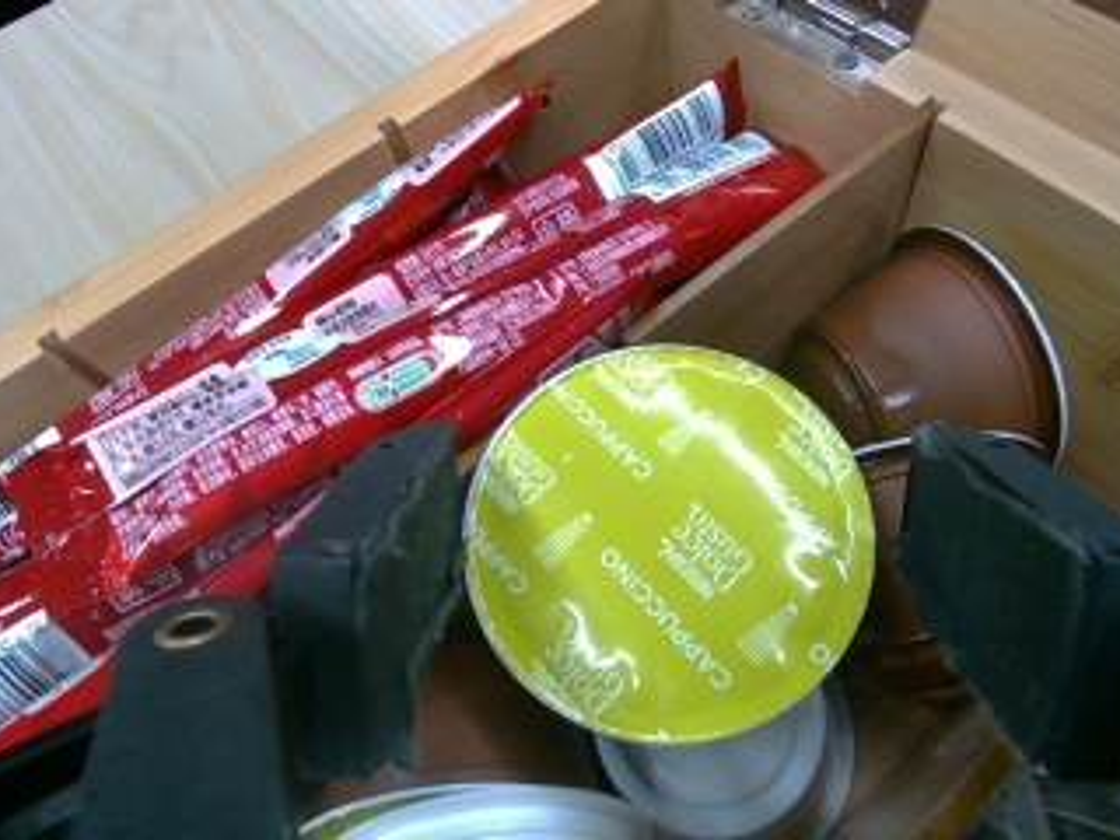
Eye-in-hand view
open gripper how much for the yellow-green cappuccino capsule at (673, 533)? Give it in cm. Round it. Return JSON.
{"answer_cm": 5}
